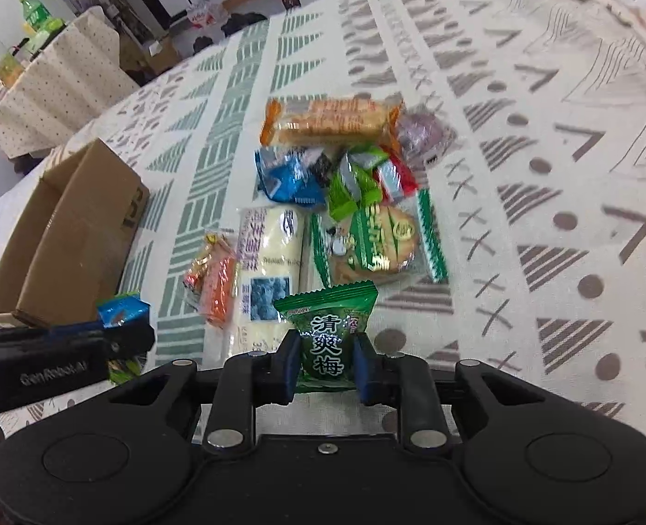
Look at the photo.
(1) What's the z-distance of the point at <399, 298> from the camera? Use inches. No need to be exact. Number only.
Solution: 8
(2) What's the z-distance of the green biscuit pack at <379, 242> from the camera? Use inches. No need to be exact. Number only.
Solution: 8
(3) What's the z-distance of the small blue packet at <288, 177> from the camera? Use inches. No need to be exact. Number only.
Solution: 9
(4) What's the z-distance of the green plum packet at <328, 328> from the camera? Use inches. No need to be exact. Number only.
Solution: 5
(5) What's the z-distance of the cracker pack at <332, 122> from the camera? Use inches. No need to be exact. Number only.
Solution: 9
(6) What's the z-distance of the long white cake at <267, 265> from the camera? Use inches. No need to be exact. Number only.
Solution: 9
